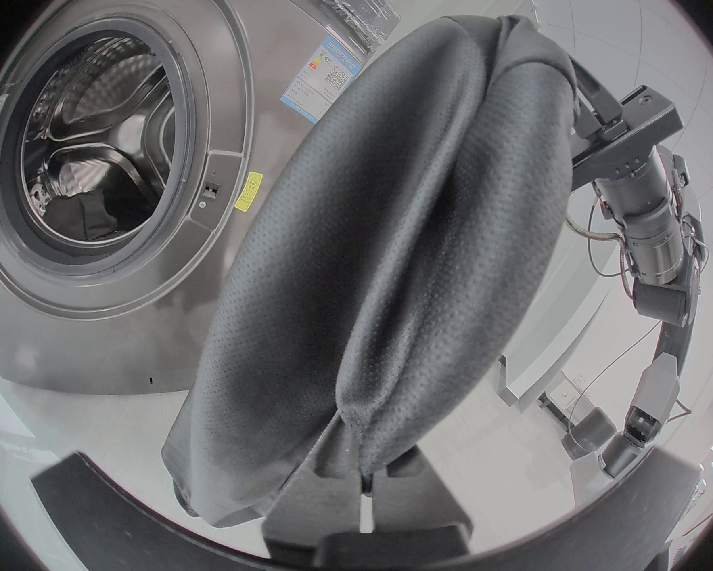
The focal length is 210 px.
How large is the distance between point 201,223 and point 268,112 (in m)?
0.163

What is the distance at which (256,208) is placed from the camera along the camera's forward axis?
26.5 cm

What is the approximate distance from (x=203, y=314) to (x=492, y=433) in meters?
1.329

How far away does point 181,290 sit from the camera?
0.261 meters

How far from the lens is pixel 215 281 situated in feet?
0.954

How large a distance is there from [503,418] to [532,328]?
1.369 metres

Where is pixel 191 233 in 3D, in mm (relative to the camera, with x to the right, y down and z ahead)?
(-221, -70, 232)

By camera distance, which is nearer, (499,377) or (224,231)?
(224,231)

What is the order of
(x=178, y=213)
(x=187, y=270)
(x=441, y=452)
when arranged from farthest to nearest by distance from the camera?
1. (x=441, y=452)
2. (x=187, y=270)
3. (x=178, y=213)

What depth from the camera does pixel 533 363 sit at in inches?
44.89

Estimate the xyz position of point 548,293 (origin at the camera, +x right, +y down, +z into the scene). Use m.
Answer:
(2.105, 0.087, 1.778)

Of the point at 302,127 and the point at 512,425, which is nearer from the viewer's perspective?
the point at 302,127

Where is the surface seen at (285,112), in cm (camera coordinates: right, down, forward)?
(-8.9, -21.2, 20.6)

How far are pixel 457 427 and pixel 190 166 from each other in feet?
3.842

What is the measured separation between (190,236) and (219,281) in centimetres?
8.5

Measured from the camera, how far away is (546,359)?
3.556 ft

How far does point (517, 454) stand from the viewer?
751 millimetres

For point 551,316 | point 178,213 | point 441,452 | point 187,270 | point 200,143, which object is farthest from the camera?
point 551,316

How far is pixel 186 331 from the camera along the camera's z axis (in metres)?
0.301

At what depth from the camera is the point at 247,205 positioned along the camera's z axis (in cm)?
25.5

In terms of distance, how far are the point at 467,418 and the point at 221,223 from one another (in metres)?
1.212

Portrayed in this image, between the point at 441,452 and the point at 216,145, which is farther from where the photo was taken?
the point at 441,452

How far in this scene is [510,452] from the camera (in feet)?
2.464
